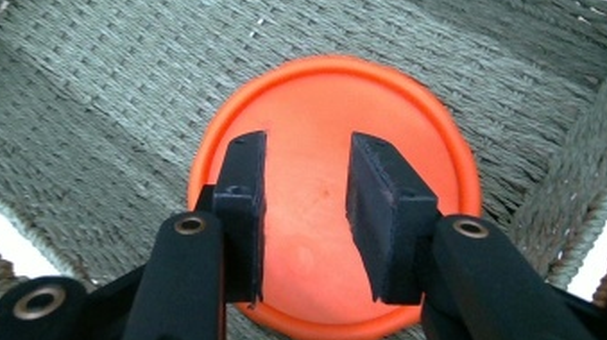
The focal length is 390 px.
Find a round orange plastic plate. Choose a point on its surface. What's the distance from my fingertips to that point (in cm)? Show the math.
Where the fingertips would meet: at (298, 164), depth: about 11.2 cm
Round orange plastic plate: at (412, 135), depth: about 21.0 cm
Forward = object depth - fingertip depth = 21.0 - 11.2 = 9.8 cm
Right of the fingertips: about 7.0 cm
Down from the fingertips: about -0.8 cm
Straight-line distance = sqrt(forward^2 + right^2 + down^2) = sqrt(9.8^2 + 7.0^2 + (-0.8)^2) = 12.1 cm
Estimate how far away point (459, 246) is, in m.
0.064
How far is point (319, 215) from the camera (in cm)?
21.3
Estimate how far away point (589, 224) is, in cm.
13.7
